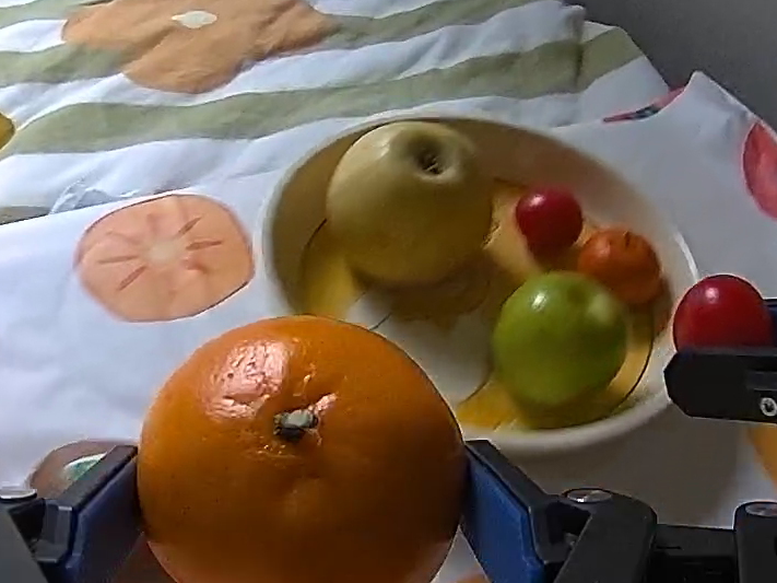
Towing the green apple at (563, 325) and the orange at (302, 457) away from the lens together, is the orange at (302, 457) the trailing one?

yes

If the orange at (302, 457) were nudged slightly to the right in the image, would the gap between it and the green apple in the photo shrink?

yes

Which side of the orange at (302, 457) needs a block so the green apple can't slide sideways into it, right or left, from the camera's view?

right

